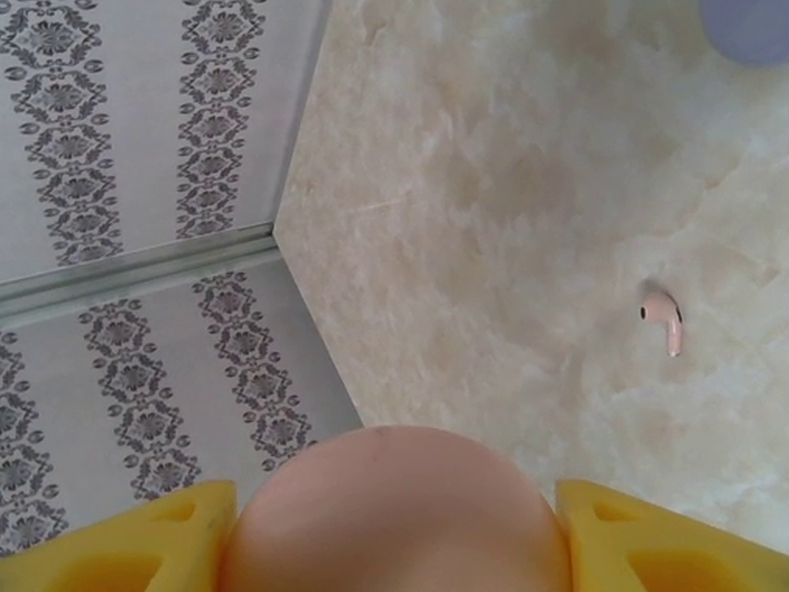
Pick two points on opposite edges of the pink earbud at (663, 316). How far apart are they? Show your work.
True span ≈ 2.7 cm
Endpoints: (648, 296), (682, 341)
Span in the image = √((682 − 648)² + (341 − 296)²) = 56 px
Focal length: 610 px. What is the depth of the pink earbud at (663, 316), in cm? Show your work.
Depth = focal length × true span ÷ span in the image = 610 × 2.7 ÷ 56 = 29.4 cm
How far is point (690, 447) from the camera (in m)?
0.305
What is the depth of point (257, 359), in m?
0.752
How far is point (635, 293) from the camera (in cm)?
30.9
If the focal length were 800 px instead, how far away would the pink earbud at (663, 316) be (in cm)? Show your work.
Depth = focal length × true span ÷ span in the image = 800 × 2.7 ÷ 56 = 38.6 cm
